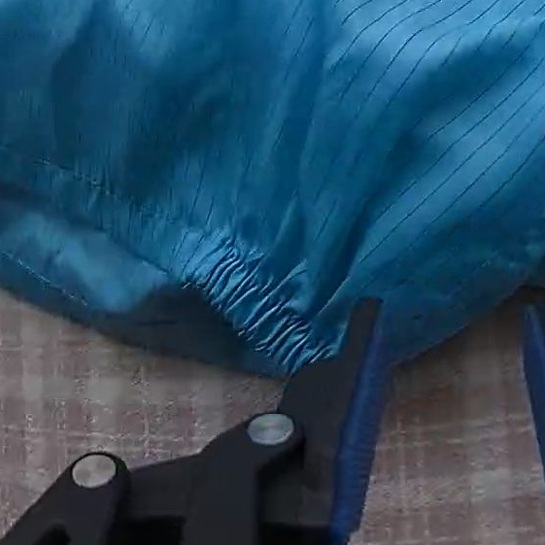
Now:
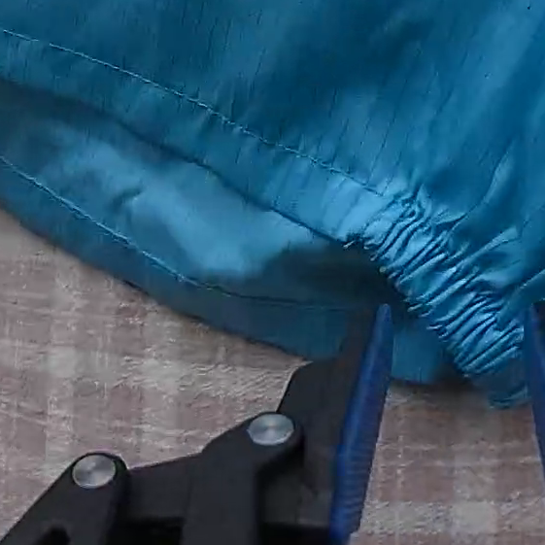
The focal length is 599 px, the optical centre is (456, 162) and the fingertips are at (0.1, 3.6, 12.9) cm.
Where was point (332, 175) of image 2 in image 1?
[180, 229]
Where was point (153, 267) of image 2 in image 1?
[82, 308]
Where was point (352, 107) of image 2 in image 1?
[184, 173]
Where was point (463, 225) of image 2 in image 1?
[265, 261]
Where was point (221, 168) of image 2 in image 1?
[111, 229]
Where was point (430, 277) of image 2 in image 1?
[249, 306]
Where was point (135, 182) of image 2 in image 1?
[57, 242]
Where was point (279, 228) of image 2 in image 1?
[148, 273]
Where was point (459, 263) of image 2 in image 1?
[269, 293]
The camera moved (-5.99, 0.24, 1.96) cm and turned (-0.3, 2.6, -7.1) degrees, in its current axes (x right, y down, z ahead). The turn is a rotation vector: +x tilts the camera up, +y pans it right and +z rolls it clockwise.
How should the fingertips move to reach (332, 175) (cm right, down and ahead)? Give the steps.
In image 1: (180, 229)
Lens distortion: too large to triangulate
Estimated depth ≈ 14.7 cm
Right of the camera = (x - centre x) * depth / focal length = (332 - 456) * 14.7 / 599 = -3.0 cm
Down from the camera = (y - centre y) * depth / focal length = (175 - 162) * 14.7 / 599 = 0.3 cm
Offset = (right, down, depth) - fingertips = (-3.0, 0.3, 14.7) - (0.1, 3.6, 12.9) = (-3.1, -3.3, 1.8) cm
If I closed now, would that point be between the fingertips? no
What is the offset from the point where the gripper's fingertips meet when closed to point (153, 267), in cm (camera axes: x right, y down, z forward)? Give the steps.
In image 1: (82, 308)
Lens distortion: too large to triangulate
Estimated depth ≈ 16.0 cm
Right of the camera ≈ -9.0 cm
Down from the camera ≈ 3.1 cm
Offset = (right, down, depth) - fingertips = (-9.0, 3.1, 16.0) - (0.1, 3.6, 12.9) = (-9.1, -0.5, 3.1) cm
If I closed now, would that point be between the fingertips? no
